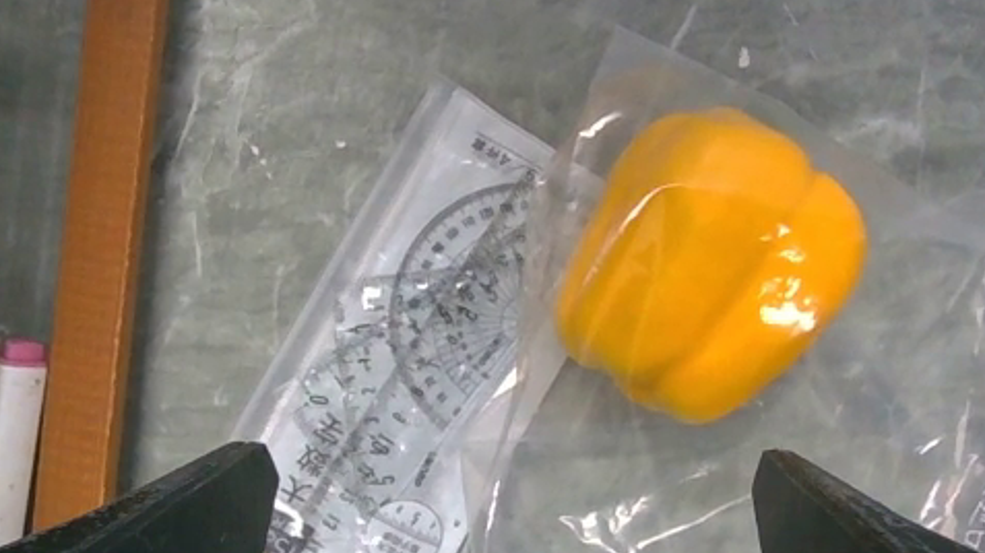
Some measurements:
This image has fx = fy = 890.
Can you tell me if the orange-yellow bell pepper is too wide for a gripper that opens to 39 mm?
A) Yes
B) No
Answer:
A)
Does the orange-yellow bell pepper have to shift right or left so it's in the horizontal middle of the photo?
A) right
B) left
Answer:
B)
